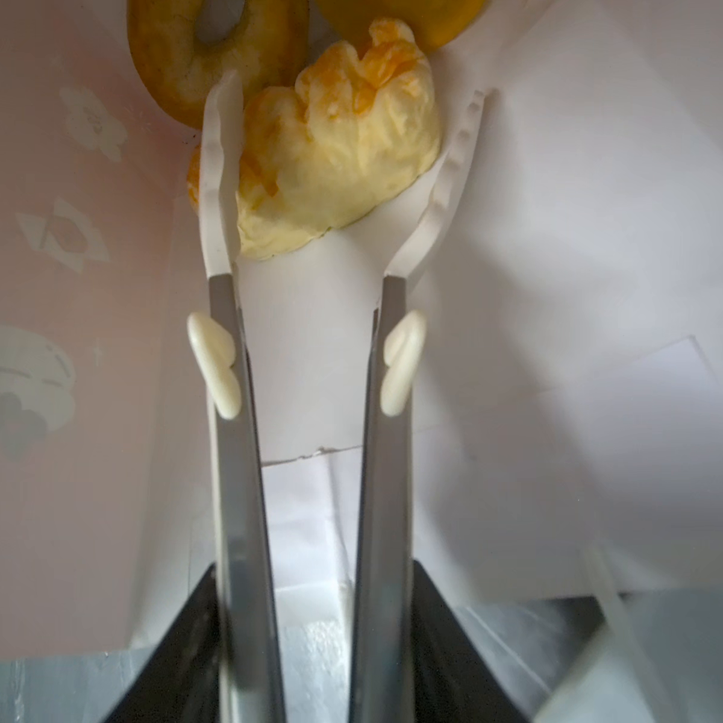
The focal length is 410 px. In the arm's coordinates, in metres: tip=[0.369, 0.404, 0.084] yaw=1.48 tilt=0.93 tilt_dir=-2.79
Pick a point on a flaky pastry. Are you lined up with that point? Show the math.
Flaky pastry: pixel (339, 162)
Going straight down, the gripper lands at: (308, 581)
Gap right in the image ~ 0.001 m
Gap up in the image ~ 0.132 m
Image right, in the arm's axes = (cos(yaw), sin(yaw)) = (cos(1.48), sin(1.48)) = (0.091, 0.996)
Image up, in the arm's axes = (-sin(yaw), cos(yaw)) = (-0.996, 0.091)
Move = gap right * image right + gap up * image up = 0.001 * (0.091, 0.996) + 0.132 * (-0.996, 0.091) = (-0.131, 0.013) m
Target = tip + move = (0.369, 0.404) + (-0.131, 0.013) = (0.238, 0.417) m
Length of the move = sqrt((-0.131)**2 + 0.013**2) = 0.132 m
Lined up (within 0.02 m)? 0.132 >= 0.02, so no
